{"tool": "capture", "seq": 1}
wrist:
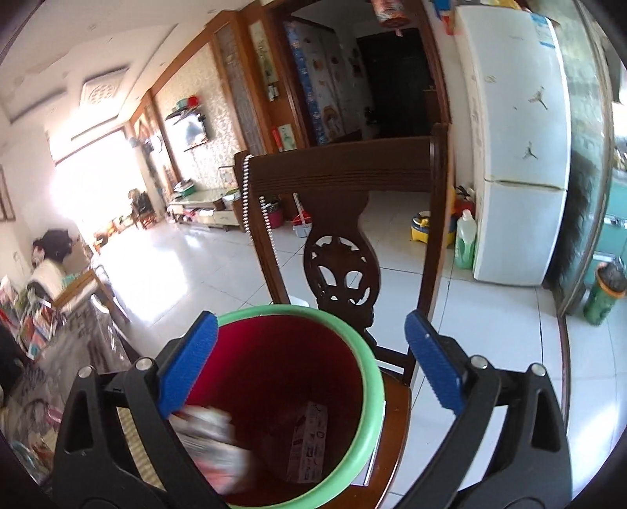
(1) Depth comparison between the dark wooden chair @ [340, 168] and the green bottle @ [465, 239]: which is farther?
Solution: The green bottle.
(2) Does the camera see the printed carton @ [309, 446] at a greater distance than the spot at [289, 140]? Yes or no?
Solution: No.
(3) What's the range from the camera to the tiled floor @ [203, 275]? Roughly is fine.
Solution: 2.0 m.
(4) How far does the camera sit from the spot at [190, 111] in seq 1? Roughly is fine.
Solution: 2.4 m.
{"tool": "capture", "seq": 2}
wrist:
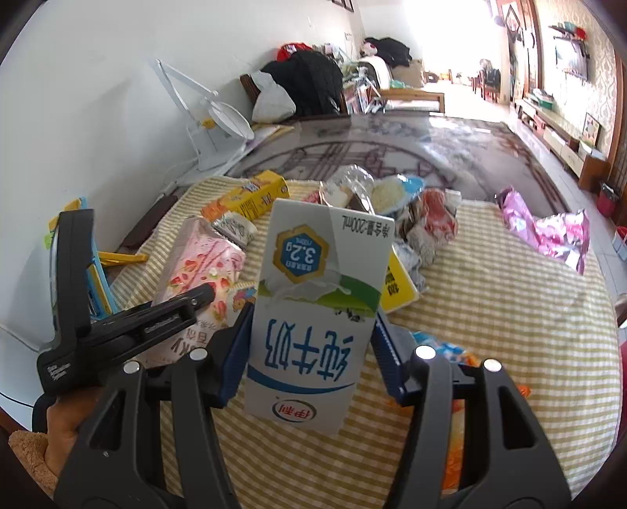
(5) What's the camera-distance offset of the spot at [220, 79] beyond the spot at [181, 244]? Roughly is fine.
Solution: 0.4 m.
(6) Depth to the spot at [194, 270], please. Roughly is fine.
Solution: 0.2 m.
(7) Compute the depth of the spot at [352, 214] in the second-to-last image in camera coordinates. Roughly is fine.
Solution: 0.4 m.
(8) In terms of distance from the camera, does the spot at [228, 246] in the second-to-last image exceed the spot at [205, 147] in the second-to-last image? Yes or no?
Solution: No.
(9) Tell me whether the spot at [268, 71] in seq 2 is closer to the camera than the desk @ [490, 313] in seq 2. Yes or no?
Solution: No.
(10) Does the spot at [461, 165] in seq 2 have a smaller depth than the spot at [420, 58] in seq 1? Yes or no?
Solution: Yes.
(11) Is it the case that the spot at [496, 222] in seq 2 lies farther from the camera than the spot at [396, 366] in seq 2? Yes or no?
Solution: Yes.
